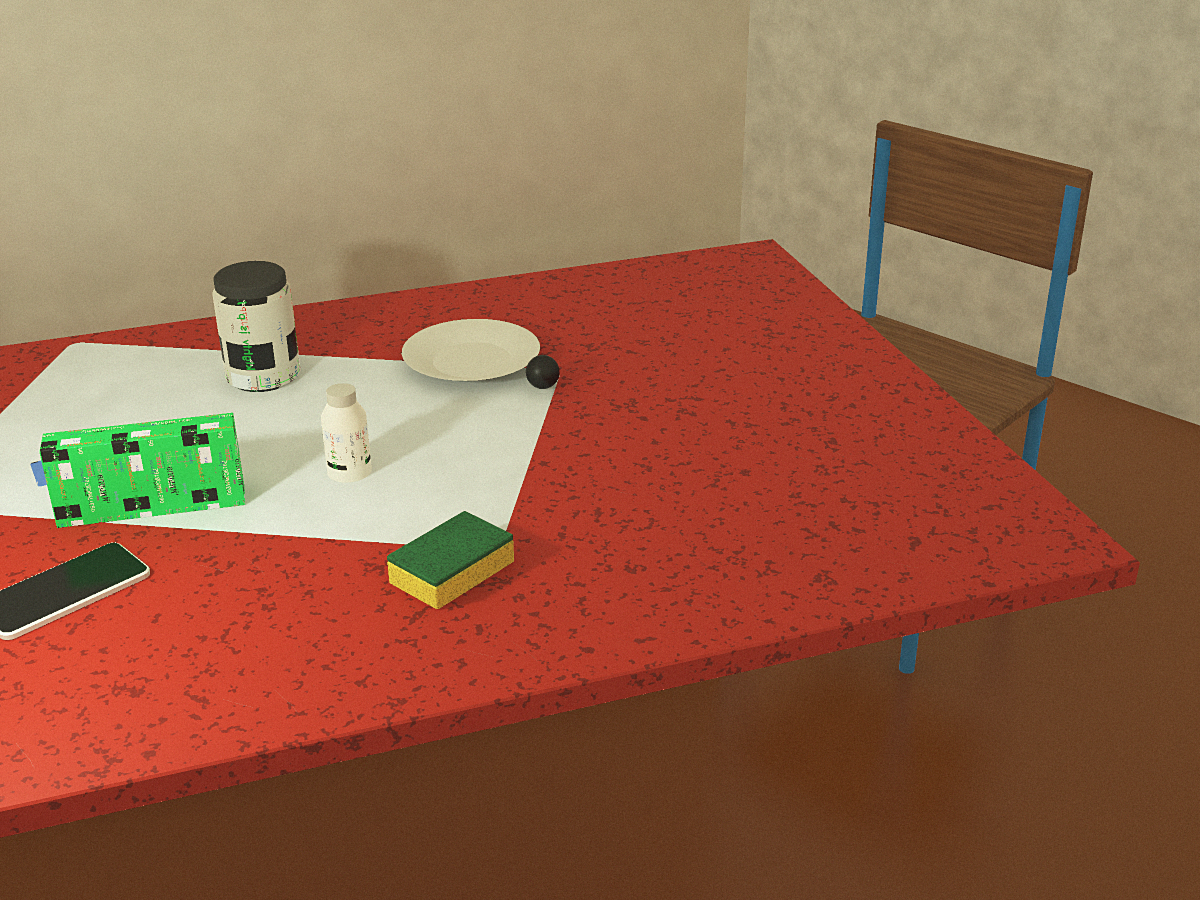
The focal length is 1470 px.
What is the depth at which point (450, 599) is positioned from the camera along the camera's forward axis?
1.36 meters

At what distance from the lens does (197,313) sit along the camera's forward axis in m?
2.05

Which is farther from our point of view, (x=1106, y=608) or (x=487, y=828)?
(x=1106, y=608)

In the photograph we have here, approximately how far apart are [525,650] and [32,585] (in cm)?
47.5

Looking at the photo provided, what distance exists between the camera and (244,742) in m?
1.20

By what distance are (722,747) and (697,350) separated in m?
0.95

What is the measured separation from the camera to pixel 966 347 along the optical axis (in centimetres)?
279.9

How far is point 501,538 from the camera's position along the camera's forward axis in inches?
55.15

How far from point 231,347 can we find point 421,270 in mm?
480

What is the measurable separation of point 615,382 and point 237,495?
0.47m

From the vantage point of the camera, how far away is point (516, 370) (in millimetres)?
1728

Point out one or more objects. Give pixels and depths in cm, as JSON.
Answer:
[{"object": "bottle", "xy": [345, 435], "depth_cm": 152.3}, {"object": "jar", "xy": [256, 326], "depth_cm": 167.8}]

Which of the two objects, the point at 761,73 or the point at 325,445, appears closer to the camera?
the point at 325,445

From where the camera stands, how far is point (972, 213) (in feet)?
8.78

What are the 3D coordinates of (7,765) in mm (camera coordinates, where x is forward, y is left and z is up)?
(1183, 475, -253)

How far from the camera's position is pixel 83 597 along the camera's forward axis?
1.36 m

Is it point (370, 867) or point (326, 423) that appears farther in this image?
point (370, 867)

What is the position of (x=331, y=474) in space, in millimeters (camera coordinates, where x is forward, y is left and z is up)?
(1554, 283, -26)
